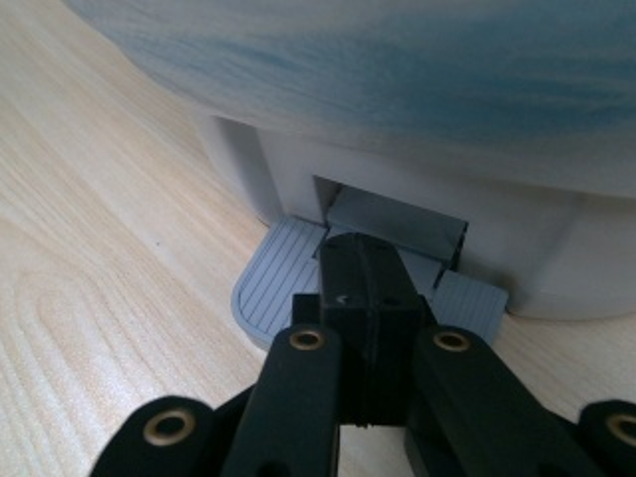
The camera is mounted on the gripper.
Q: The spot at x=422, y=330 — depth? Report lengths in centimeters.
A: About 7.2 cm from the camera.
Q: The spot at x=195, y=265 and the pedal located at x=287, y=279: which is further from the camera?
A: The spot at x=195, y=265, it's more distant.
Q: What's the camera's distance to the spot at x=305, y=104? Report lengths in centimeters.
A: It's about 6.2 cm away.
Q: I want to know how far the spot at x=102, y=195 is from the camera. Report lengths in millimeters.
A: About 163 mm from the camera.
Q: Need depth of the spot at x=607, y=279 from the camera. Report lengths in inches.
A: Close to 3.5 in.
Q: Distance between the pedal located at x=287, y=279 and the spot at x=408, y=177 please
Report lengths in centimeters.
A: Around 3.5 cm.
